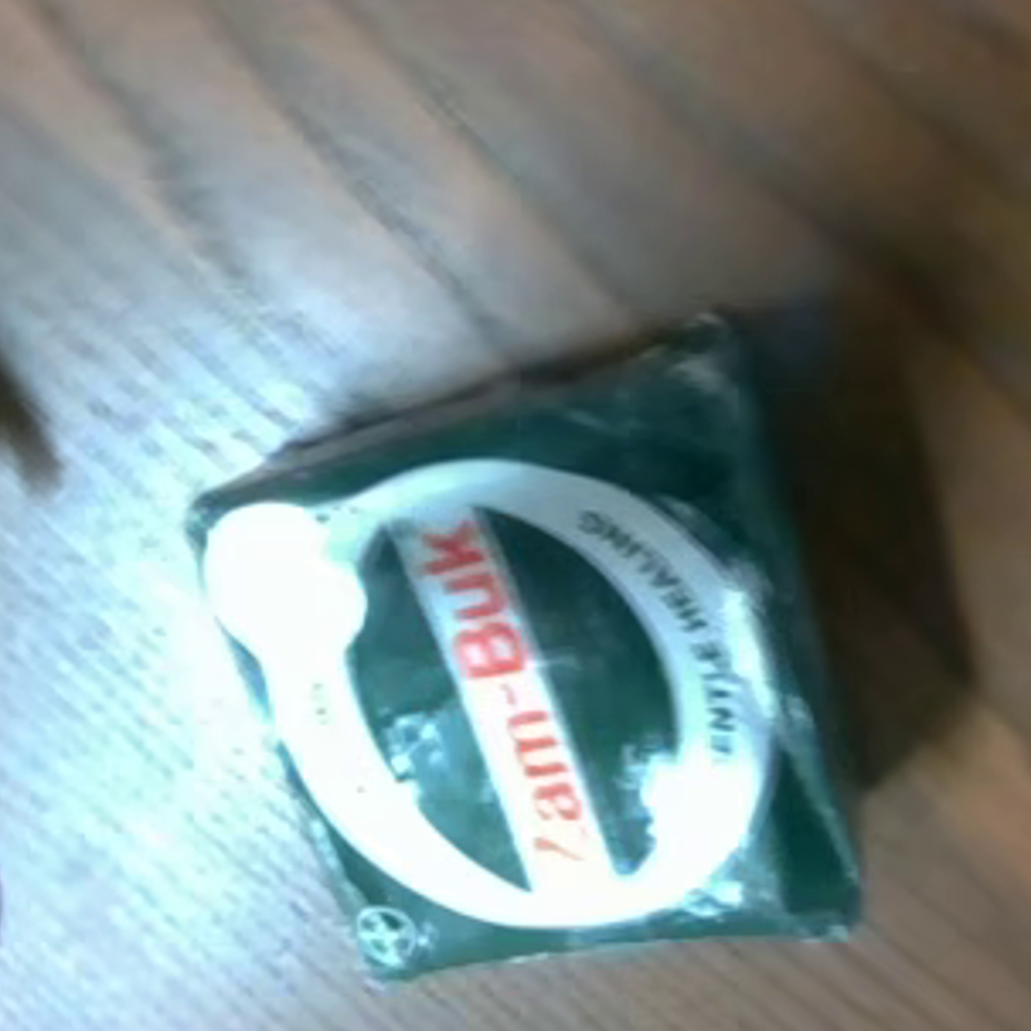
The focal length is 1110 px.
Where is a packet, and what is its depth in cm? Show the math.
Location: (501, 583)
Opposite edges: (456, 409), (605, 943)
Apparent size = √((605 - 456)² + (943 - 409)²) = 554 px
Physical size ≈ 6.2 cm
Distance from the camera = focal length × physical size / apparent size = 1110 × 6.2 / 554 = 12.4 cm
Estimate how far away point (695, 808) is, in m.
0.116
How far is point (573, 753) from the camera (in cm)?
11.7
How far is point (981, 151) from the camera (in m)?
0.116
